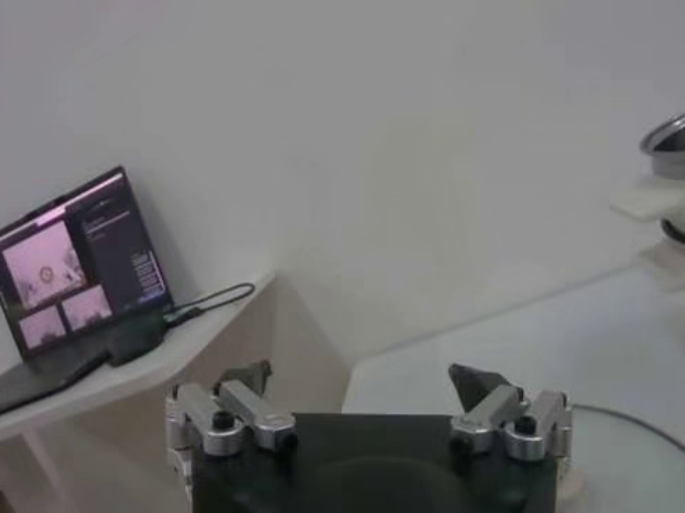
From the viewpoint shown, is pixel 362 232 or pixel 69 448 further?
pixel 69 448

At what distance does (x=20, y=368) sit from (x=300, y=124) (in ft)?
2.275

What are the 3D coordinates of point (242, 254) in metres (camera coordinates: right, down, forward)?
(-0.174, -0.004, 0.796)

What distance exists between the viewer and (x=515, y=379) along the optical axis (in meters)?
0.541

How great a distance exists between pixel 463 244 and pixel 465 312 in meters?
0.111

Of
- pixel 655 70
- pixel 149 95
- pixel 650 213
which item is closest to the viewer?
pixel 650 213

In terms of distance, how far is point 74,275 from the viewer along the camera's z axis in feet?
2.774

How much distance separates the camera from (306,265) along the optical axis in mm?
775

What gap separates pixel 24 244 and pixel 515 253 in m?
0.886

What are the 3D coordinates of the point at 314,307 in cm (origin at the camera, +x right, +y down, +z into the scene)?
(-4.8, 8.7, 79.0)

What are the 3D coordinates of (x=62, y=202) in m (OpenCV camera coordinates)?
(-0.512, -0.098, 0.834)

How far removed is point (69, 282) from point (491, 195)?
0.763m

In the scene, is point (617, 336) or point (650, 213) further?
point (617, 336)

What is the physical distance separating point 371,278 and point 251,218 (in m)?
0.226

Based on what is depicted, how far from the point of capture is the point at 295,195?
75.0 centimetres

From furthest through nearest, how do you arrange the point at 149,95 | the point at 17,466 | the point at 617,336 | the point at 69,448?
the point at 69,448
the point at 17,466
the point at 149,95
the point at 617,336

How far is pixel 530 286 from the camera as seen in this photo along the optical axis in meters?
0.699

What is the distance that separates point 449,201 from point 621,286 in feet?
0.867

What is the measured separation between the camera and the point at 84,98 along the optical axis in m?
0.789

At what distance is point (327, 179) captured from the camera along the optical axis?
0.732m

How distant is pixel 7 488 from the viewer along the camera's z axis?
0.904 metres

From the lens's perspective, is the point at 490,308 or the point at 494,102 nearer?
the point at 494,102

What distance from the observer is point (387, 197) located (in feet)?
2.352
